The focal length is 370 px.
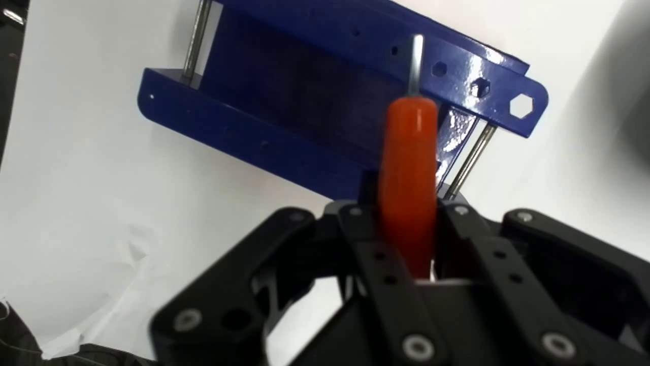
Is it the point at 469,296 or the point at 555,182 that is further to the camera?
the point at 555,182

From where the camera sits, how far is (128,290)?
332mm

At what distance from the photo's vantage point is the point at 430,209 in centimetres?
13.1

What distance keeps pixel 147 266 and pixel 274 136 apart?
0.193 meters

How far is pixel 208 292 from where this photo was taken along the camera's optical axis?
0.286 ft

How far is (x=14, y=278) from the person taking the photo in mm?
336

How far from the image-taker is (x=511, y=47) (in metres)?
0.239

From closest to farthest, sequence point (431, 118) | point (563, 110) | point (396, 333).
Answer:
point (396, 333) → point (431, 118) → point (563, 110)

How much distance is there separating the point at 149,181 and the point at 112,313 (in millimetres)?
134

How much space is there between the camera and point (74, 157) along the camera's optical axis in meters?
0.305

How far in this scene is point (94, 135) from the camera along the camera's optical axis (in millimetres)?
302

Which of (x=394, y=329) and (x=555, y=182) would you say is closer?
(x=394, y=329)

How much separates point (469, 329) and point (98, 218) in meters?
0.325

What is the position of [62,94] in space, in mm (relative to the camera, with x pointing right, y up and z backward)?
(-210, 71, -296)

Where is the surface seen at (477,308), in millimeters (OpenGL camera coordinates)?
(35, -29, -86)

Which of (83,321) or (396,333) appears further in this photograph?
(83,321)

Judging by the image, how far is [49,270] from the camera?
0.330 m

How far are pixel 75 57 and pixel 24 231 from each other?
15.7 centimetres

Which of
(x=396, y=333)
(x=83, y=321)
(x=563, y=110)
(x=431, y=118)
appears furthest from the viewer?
(x=83, y=321)

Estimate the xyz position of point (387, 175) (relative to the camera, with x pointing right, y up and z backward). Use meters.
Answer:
(0.022, 0.003, -0.134)

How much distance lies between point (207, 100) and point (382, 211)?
13.6 cm

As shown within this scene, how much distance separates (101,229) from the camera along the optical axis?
1.045ft

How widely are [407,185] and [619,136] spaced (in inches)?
8.16
